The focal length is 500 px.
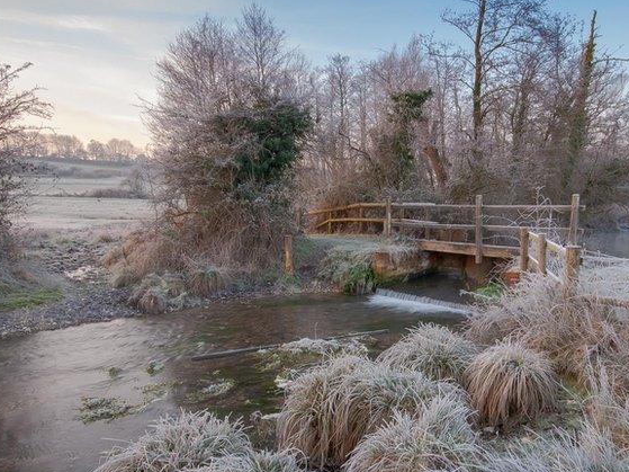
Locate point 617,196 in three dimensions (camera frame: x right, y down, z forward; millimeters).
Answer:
(11090, -1462, 16748)

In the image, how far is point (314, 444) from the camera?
410cm

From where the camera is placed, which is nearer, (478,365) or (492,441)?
(492,441)

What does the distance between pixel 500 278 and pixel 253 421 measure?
6.28 metres

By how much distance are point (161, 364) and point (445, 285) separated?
22.3 feet

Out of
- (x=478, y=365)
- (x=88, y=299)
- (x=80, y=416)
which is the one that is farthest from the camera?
(x=88, y=299)

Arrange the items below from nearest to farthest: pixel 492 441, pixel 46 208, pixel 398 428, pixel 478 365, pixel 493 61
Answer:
pixel 398 428, pixel 492 441, pixel 478 365, pixel 493 61, pixel 46 208

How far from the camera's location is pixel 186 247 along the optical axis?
484 inches

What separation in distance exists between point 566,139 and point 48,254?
15558mm

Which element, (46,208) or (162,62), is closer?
(162,62)

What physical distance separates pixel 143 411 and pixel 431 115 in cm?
1420

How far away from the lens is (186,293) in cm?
1075

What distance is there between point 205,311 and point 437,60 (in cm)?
1187

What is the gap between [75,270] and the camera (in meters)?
12.7

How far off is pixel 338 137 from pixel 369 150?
1942 mm

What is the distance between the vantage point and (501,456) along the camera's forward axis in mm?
2973

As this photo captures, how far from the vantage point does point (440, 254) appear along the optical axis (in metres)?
12.7

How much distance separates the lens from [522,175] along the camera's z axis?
1442cm

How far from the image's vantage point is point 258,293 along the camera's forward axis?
1146cm

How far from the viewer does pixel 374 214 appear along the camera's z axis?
15782 mm

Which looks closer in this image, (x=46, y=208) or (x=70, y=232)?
(x=70, y=232)

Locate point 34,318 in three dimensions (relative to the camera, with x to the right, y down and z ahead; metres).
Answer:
(-4.70, 1.41, 9.34)

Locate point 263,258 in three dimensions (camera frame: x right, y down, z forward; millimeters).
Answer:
(-1163, 552, 12476)
